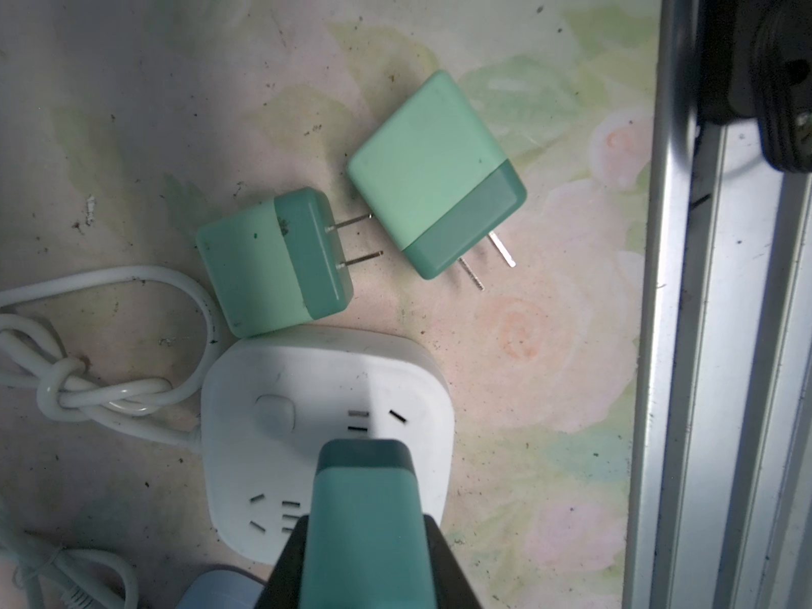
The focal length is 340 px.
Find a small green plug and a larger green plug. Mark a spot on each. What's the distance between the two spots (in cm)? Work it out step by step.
Small green plug: pixel (273, 264), depth ≈ 11.7 cm
Larger green plug: pixel (432, 174), depth ≈ 10.5 cm
Gap in the image plane ≈ 5.7 cm
Depth gap = 11.7 − 10.5 = 1.2 cm
Total distance = √(gap in the image plane² + depth gap²) = √(5.7² + 1.2²) = 5.8 cm
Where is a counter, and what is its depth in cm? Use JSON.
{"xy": [548, 369], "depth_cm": 14.6}
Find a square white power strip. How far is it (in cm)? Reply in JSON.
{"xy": [289, 378], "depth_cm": 12.3}
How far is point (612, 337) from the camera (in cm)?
14.1
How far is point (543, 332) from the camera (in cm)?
14.2
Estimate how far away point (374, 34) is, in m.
0.118
